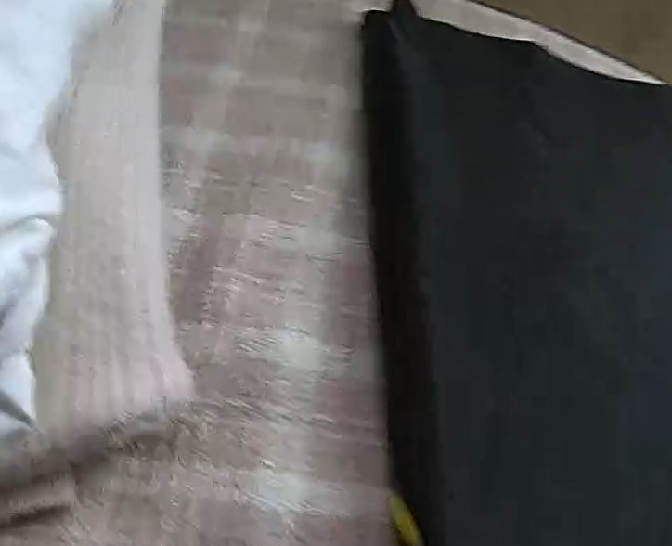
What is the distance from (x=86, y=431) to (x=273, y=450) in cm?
4.6

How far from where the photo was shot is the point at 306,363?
149 millimetres

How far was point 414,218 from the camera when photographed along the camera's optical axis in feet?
0.587

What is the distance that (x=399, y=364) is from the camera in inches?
5.98

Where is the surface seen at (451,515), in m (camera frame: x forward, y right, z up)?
(0.127, 0.027, -0.058)

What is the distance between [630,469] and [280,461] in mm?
104

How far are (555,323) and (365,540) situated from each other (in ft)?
0.305

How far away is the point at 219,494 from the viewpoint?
12.4 centimetres

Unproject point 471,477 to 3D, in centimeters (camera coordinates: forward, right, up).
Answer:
(13.4, 3.4, -5.1)

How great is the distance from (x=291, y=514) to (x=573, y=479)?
79 millimetres

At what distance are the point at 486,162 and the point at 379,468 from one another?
12.4 centimetres

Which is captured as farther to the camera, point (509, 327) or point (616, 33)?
point (616, 33)

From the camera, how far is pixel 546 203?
0.666ft

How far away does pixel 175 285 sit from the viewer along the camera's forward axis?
0.506 feet

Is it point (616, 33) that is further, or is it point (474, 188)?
point (616, 33)

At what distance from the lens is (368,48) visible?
24.3 cm

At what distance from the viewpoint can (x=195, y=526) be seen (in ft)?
0.390

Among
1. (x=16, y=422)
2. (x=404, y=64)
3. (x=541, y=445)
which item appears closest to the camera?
(x=16, y=422)

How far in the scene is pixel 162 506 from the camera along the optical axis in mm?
120

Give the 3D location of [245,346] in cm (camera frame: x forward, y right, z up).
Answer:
(14.7, -2.4, -1.9)

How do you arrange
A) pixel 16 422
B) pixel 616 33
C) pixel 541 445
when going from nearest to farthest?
pixel 16 422 → pixel 541 445 → pixel 616 33

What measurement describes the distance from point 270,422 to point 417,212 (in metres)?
0.082

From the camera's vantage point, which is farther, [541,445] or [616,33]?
[616,33]
